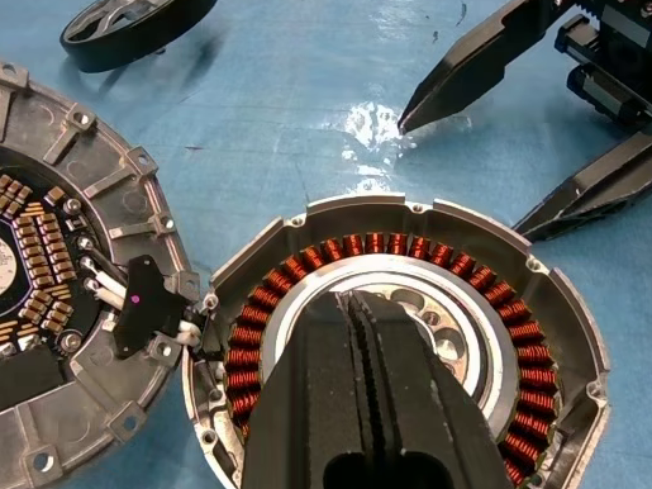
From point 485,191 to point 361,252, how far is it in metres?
0.073

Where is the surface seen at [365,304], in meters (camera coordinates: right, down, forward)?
(0.007, 0.011, 0.090)

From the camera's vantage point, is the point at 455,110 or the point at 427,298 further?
the point at 455,110

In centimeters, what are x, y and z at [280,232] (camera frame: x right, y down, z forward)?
(-1.2, -0.3, 13.4)

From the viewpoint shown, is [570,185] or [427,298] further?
[570,185]

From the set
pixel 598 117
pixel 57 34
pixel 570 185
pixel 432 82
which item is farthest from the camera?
pixel 57 34

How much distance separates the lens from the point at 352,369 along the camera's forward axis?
2.70 inches

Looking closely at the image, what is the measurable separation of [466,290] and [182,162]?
121mm

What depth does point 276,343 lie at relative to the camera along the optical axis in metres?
0.115

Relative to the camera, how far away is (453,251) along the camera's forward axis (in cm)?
13.7

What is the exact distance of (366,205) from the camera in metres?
0.138

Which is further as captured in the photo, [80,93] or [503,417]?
[80,93]

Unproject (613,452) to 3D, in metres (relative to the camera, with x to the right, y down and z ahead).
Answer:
(0.072, 0.053, 0.126)

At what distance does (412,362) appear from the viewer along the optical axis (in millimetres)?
72

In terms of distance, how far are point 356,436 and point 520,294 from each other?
3.27 inches

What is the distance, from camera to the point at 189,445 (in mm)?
124

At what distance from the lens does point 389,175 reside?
19.1cm

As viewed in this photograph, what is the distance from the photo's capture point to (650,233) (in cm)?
17.2

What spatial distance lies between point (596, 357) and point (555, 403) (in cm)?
1.3

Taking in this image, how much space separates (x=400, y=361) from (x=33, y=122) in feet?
0.307

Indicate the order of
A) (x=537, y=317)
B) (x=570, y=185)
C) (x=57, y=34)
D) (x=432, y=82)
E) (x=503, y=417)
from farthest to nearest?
(x=57, y=34), (x=432, y=82), (x=570, y=185), (x=537, y=317), (x=503, y=417)

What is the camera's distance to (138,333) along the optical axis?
0.334 ft
